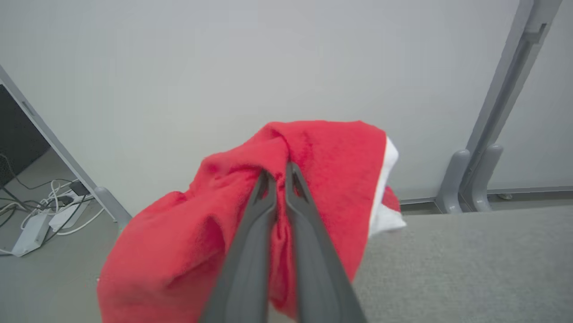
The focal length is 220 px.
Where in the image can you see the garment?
(331, 152)

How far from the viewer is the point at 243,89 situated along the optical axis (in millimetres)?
432

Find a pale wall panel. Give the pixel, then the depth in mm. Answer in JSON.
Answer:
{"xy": [268, 58], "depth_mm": 393}

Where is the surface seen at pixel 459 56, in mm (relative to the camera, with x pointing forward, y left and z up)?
(369, -310, 204)

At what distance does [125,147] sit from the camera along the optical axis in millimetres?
541

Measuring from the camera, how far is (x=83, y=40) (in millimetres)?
383

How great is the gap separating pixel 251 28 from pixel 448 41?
1.125 ft

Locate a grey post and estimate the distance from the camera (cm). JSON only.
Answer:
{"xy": [501, 112], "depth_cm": 44.1}

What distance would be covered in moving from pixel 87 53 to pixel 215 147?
0.307 metres

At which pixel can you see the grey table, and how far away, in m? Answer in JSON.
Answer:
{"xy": [469, 269], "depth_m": 0.199}

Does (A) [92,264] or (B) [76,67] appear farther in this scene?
(A) [92,264]

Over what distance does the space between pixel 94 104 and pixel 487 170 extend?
37.95 inches

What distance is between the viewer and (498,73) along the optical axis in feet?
1.257

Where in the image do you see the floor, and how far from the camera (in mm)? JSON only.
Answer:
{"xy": [58, 269], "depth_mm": 667}

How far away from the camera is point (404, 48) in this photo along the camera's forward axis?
1.209ft

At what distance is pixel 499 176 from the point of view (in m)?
0.549

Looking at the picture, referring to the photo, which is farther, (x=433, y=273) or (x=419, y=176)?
(x=419, y=176)

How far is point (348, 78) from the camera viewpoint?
0.407 meters

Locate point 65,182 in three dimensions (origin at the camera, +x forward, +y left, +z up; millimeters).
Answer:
(1063, 1168, -67)

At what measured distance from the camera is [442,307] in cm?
17.8

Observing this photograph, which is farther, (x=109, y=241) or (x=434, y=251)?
(x=109, y=241)

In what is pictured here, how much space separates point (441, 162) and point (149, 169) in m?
0.765
